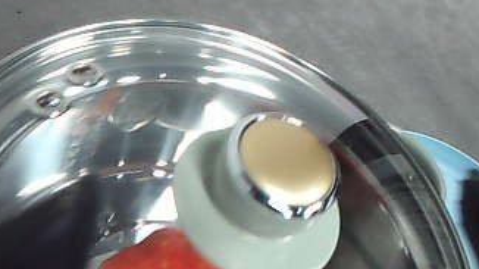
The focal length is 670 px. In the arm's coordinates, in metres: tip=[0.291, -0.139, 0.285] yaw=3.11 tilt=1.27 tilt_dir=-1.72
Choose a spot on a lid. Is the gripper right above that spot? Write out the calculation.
Lid: pixel (110, 102)
Going straight down, the gripper lands: below the image
Error right in the image: about -0.038 m
Error up in the image: about 0.151 m
Image right, in the arm's axes = (cos(yaw), sin(yaw)) = (cos(3.11), sin(3.11)) = (-1.000, 0.032)
Image up, in the arm's axes = (-sin(yaw), cos(yaw)) = (-0.032, -1.000)
Move = error right * image right + error up * image up = -0.038 * (-1.000, 0.032) + 0.151 * (-0.032, -1.000) = (0.033, -0.152) m
Goal = tip + move = (0.291, -0.139) + (0.033, -0.152) = (0.324, -0.291) m
Length of the move = sqrt(0.033^2 + (-0.152)^2) = 0.156 m
Lined up (within 0.02 m)? 0.156 >= 0.02, so no
